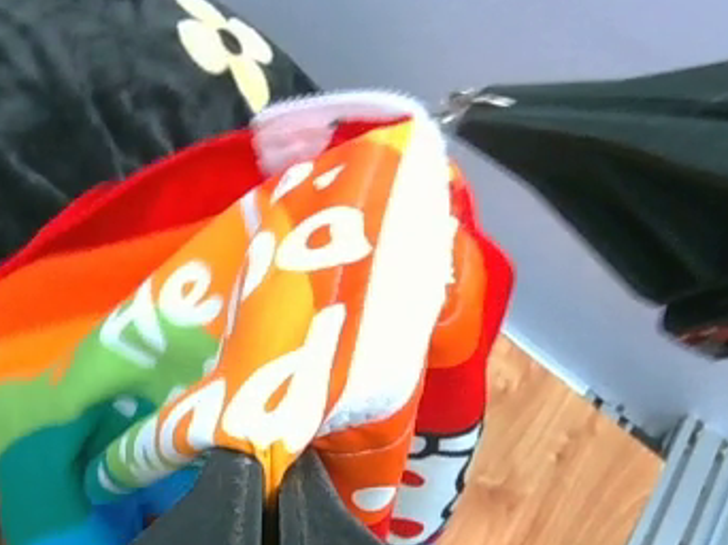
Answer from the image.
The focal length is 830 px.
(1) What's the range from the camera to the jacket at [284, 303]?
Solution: About 0.14 meters
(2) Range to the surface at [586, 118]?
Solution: About 0.22 meters
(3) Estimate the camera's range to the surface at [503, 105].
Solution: About 0.23 meters
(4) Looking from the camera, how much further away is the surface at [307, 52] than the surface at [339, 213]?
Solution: About 0.69 meters
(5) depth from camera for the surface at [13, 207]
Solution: About 0.46 meters
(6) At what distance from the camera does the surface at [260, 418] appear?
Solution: About 0.13 meters
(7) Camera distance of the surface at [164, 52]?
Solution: About 0.58 meters
